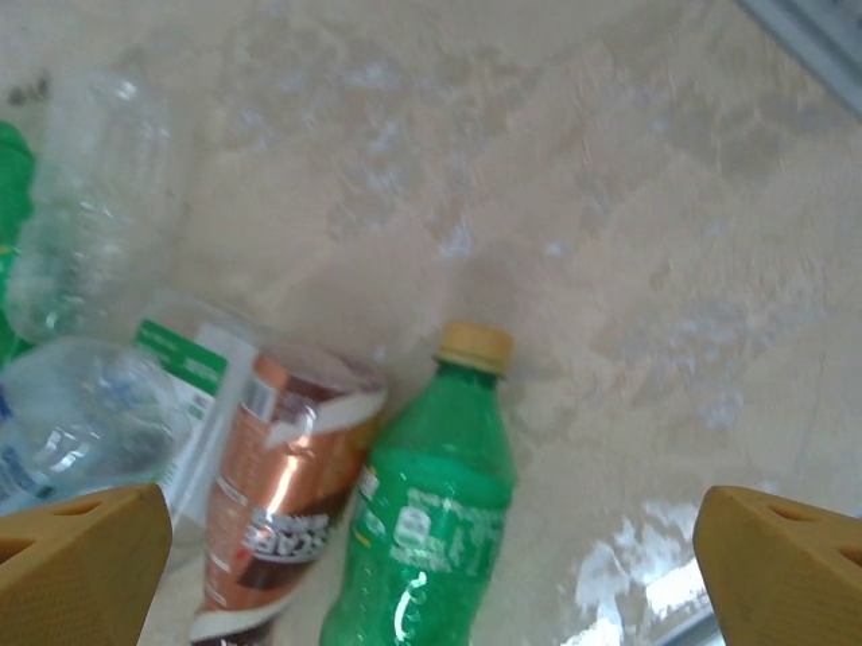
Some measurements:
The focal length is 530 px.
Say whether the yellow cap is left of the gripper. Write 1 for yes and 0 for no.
0

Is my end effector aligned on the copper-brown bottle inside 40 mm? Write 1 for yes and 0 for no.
0

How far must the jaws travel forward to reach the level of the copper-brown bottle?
approx. 82 mm

